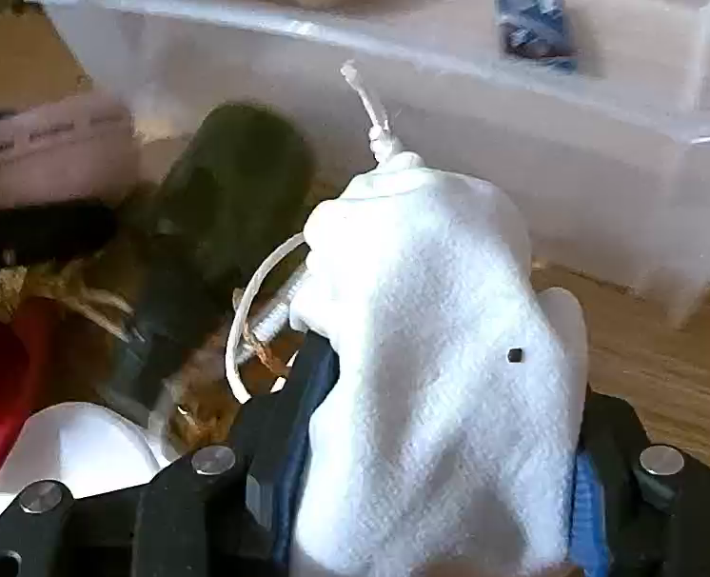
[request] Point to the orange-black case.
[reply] not in frame
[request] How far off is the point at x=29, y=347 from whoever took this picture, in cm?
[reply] 17.5
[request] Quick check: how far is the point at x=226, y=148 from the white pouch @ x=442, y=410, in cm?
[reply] 11.2
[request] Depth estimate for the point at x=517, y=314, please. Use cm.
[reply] 9.1
